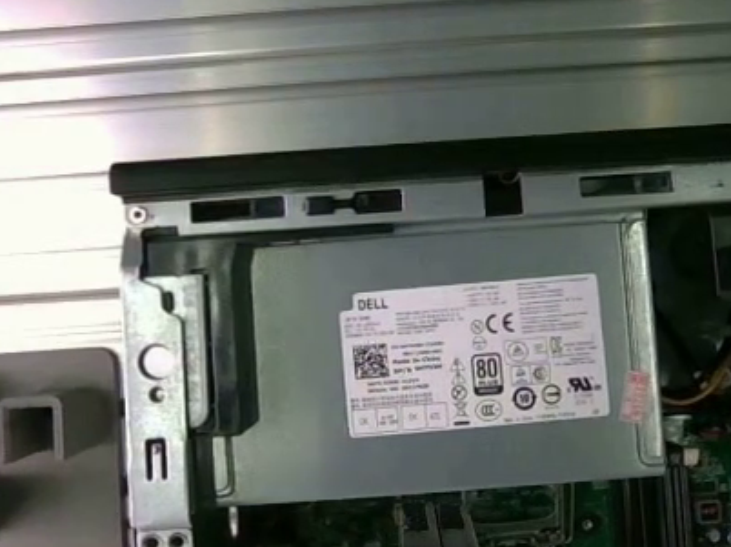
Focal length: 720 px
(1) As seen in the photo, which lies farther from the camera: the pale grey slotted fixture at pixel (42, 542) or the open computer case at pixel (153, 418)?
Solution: the pale grey slotted fixture
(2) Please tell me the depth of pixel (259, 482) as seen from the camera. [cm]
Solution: roughly 21.3 centimeters
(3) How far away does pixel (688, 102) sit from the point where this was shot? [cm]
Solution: roughly 37.4 centimeters
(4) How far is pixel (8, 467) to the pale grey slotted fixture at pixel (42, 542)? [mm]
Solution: roughly 42 millimeters
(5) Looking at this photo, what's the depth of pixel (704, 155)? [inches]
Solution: roughly 8.0 inches
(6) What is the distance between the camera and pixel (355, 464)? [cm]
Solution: roughly 21.3 centimeters
